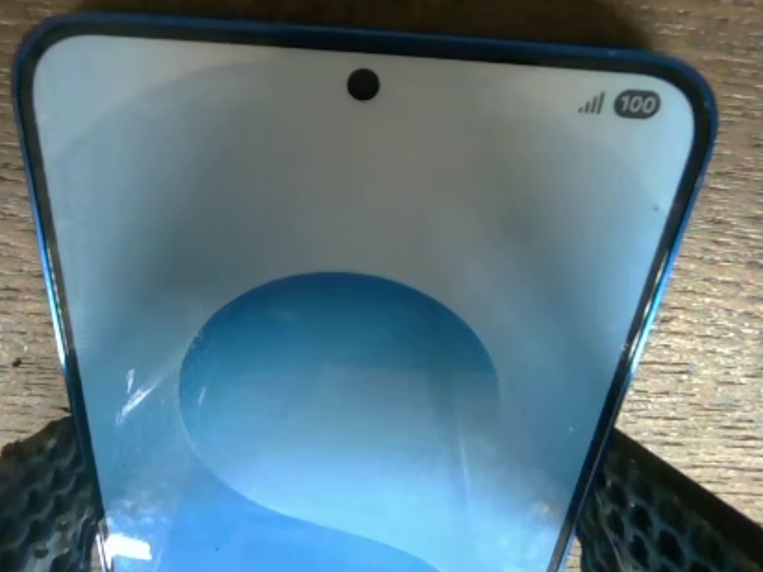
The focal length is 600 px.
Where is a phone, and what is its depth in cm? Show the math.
Position in the image: (362, 213)
Edge pixels: (49, 289), (650, 320)
Size in the image = sqrt((650 - 49)**2 + (320 - 289)**2) = 602 px
True size ~ 7.3 cm
Distance from the camera = focal length * true size / size in the image = 600 * 7.3 / 602 = 7.3 cm
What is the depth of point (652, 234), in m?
0.066
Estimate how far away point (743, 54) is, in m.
0.069
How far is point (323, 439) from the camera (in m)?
0.082
